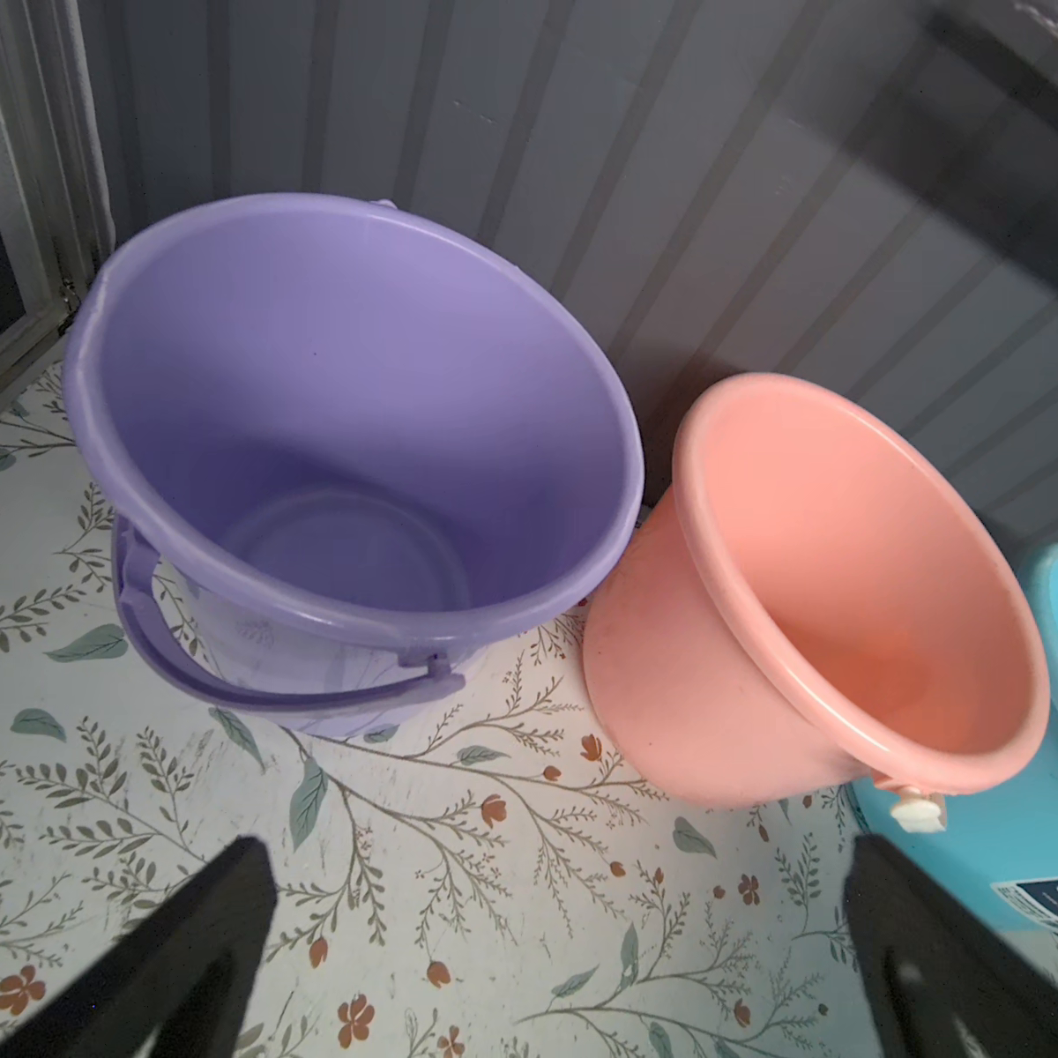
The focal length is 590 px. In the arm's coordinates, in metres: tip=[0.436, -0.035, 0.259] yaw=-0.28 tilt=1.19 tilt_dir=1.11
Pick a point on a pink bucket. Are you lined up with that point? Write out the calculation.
Pink bucket: pixel (855, 584)
Where the gripper would land, going straight down: (337, 979)
Gap right in the image ≈ 0.271 m
Gap up in the image ≈ 0.197 m
Image right, in the arm's axes = (cos(yaw), sin(yaw)) = (cos(-0.28), sin(-0.28)) = (0.961, -0.276)
Image up, in the arm's axes = (-sin(yaw), cos(yaw)) = (0.276, 0.961)
Move = gap right · image right + gap up · image up = 0.271 · (0.961, -0.276) + 0.197 · (0.276, 0.961) = (0.315, 0.115) m
New position = tip + move = (0.436, -0.035) + (0.315, 0.115) = (0.751, 0.080) m
Distance to move = √(0.315² + 0.115²) = 0.335 m
Lined up (within 0.02 m)? 0.335 ≥ 0.02, so no
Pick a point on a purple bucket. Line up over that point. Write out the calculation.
Purple bucket: pixel (350, 412)
Where the gripper would land, going straight down: (337, 979)
Gap right in the image ≈ -0.058 m, ignoring height (the point only appears right of the landing spot because of the viewpoint)
Gap up in the image ≈ 0.245 m
Image right, in the arm's axes = (cos(yaw), sin(yaw)) = (cos(-0.28), sin(-0.28)) = (0.961, -0.276)
Image up, in the arm's axes = (-sin(yaw), cos(yaw)) = (0.276, 0.961)
Move = gap right · image right + gap up · image up = -0.058 · (0.961, -0.276) + 0.245 · (0.276, 0.961) = (0.012, 0.251) m
New position = tip + move = (0.436, -0.035) + (0.012, 0.251) = (0.448, 0.216) m
Distance to move = √(0.012² + 0.251²) = 0.251 m
Already lined up (within 0.02 m)? 0.251 ≥ 0.02, so no
